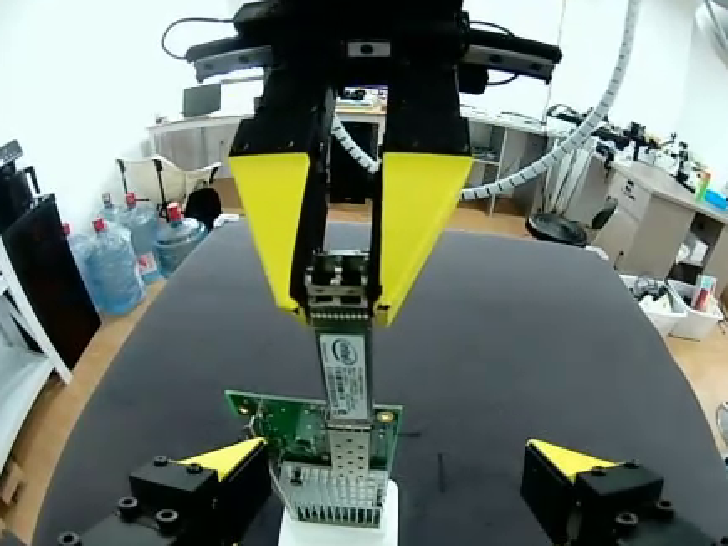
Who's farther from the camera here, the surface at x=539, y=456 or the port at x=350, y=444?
The port at x=350, y=444 is the farther one.

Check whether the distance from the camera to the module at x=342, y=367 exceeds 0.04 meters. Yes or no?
yes

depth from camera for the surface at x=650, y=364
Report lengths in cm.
Somewhere near 31.8 centimeters.

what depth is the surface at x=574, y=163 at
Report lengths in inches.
Maybe 78.1 inches.

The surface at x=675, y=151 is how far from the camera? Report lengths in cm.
I'd say 184.3 centimeters.

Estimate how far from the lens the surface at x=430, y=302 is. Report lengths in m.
0.406 meters.

